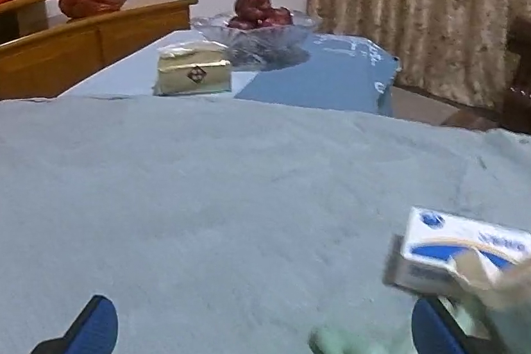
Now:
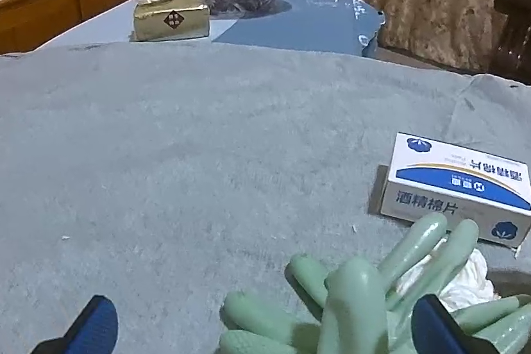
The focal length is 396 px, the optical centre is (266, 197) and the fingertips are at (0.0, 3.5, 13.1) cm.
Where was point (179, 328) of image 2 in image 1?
out of view
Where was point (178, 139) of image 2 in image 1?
[206, 203]
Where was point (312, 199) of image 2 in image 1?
[333, 267]
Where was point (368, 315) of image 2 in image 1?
out of view
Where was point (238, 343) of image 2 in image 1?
out of view
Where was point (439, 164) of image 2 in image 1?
[449, 238]
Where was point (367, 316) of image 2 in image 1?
out of view
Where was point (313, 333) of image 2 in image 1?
out of view
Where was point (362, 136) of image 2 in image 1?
[379, 201]
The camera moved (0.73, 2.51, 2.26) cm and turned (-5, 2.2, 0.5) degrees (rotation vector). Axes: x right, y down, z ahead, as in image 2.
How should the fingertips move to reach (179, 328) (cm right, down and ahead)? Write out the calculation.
In image 1: out of view, so can't triangulate
Depth by eye ≈ 18.9 cm
Right of the camera ≈ -4.4 cm
Down from the camera ≈ 6.6 cm
Offset = (right, down, depth) - fingertips = (-4.4, 6.6, 18.9) - (0.0, 3.5, 13.1) = (-4.4, 3.1, 5.8) cm
Would closing now pinch that exact spot? no
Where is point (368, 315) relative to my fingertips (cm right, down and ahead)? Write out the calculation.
In image 1: out of view, so can't triangulate
Depth by eye ≈ 13.3 cm
Right of the camera ≈ 3.6 cm
Down from the camera ≈ 4.2 cm
Offset = (right, down, depth) - fingertips = (3.6, 4.2, 13.3) - (0.0, 3.5, 13.1) = (3.6, 0.7, 0.2) cm
Would closing now pinch that exact spot? maybe
